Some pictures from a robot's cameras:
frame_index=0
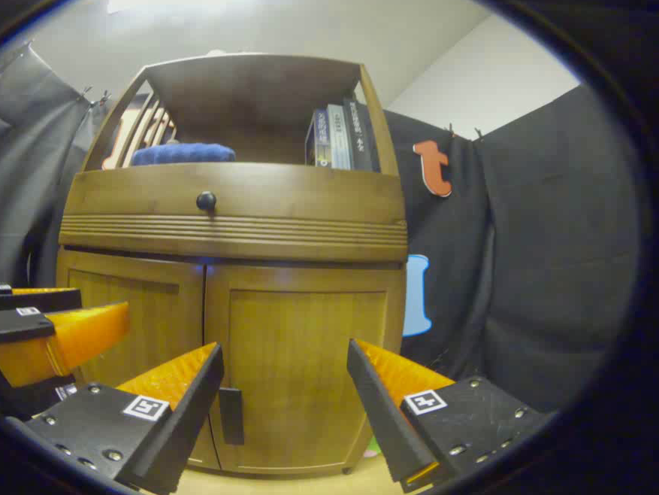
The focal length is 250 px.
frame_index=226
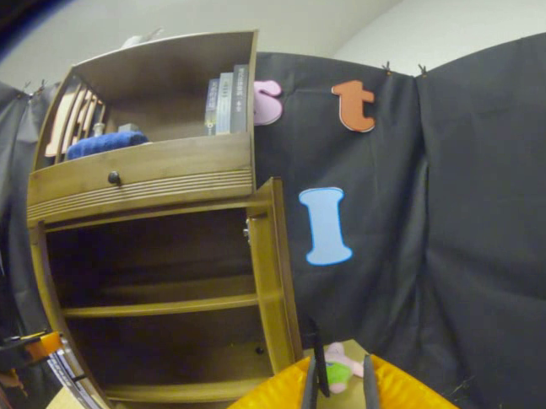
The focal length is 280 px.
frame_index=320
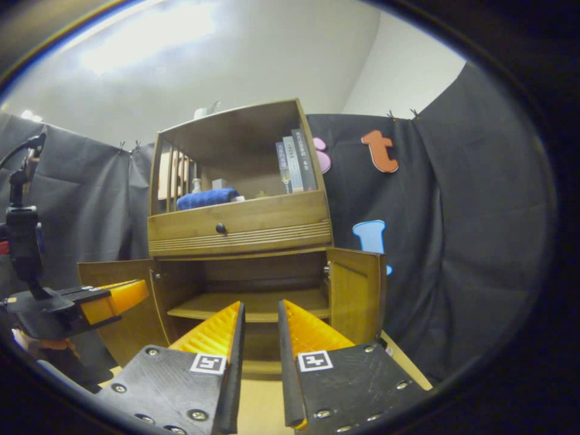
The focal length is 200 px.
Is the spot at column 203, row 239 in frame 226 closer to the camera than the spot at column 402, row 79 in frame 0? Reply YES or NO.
YES.
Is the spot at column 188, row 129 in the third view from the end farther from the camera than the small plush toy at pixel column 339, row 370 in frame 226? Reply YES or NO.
YES.
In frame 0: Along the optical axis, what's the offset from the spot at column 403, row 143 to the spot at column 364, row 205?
Approximately -21.7 inches.
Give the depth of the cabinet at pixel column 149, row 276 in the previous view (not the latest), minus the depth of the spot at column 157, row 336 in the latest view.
15.7 inches.
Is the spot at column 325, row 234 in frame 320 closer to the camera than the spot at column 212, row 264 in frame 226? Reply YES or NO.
YES.
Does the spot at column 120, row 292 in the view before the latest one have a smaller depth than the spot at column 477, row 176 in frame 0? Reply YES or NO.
YES.
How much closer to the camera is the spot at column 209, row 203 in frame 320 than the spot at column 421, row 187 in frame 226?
19.0 inches.
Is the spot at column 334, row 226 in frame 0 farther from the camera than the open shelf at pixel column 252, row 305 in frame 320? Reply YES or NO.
NO.
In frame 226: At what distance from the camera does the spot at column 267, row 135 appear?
Approximately 37.4 inches.
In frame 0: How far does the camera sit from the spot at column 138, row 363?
Approximately 7.8 inches.
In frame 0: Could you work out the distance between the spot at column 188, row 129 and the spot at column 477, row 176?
Approximately 49.5 inches.
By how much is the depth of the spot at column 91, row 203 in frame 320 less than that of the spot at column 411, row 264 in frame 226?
16.4 inches.
